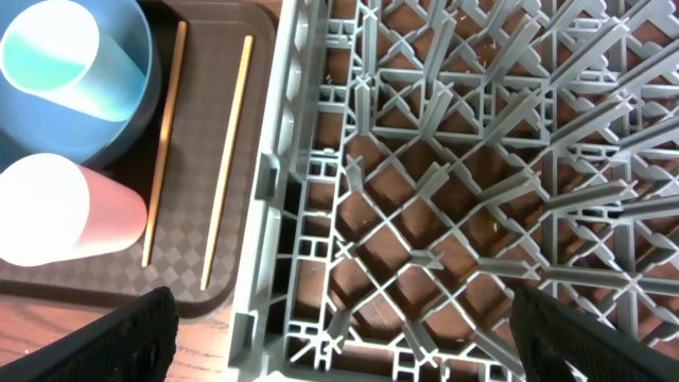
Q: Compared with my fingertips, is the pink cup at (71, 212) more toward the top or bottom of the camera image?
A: The pink cup at (71, 212) is closer to the top edge than the fingertips.
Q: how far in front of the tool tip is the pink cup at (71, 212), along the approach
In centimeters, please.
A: 12.7 centimeters ahead.
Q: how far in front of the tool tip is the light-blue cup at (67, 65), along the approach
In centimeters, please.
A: 22.6 centimeters ahead.
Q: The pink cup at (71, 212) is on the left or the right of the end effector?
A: From what I can see, left.
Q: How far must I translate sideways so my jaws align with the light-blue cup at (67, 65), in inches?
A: That's 8.8 inches to the left.
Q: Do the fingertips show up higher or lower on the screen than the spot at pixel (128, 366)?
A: In the frame, the fingertips appear higher than the spot at pixel (128, 366).
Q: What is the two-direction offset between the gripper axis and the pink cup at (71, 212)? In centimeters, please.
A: Shift 17.8 centimeters to the left and 3.8 centimeters down.
